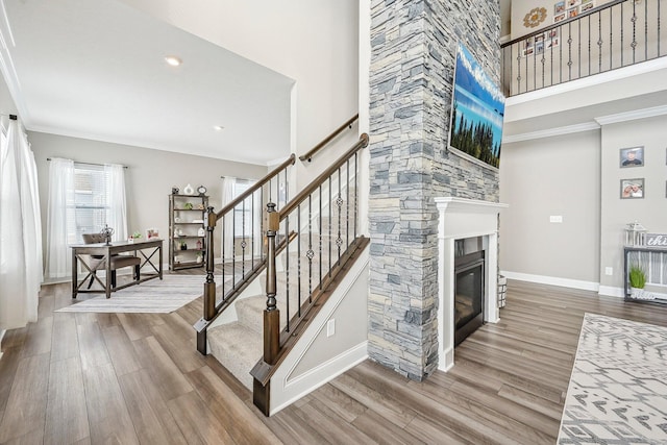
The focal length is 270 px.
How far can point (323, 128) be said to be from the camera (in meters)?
3.66

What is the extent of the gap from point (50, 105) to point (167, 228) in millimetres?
3045

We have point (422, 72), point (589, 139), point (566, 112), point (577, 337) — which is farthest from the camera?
point (589, 139)

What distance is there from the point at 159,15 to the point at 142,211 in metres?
4.98

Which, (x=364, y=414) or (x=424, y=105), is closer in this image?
(x=364, y=414)

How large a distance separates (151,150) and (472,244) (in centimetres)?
676

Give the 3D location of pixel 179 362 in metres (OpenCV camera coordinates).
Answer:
(-1.30, 1.19, 2.32)

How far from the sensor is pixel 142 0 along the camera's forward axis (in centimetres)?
218

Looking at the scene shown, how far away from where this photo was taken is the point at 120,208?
5695 mm

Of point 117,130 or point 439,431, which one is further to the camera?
point 117,130

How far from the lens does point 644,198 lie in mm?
4047

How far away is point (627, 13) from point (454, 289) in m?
5.37

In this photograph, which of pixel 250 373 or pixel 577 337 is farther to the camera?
pixel 577 337

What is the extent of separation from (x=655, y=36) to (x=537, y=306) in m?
4.32

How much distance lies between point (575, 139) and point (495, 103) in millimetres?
3118

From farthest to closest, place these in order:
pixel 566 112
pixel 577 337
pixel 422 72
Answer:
pixel 566 112, pixel 577 337, pixel 422 72

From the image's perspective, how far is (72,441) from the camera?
1.50 metres

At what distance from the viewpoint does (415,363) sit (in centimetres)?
206

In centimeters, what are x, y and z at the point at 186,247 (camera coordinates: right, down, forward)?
(-355, 60, 656)

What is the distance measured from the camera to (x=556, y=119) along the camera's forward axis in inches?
163

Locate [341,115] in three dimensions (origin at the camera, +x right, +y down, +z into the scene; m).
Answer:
(0.11, -1.52, 3.86)

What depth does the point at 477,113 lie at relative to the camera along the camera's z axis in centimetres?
258

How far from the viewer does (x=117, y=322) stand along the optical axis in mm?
3219
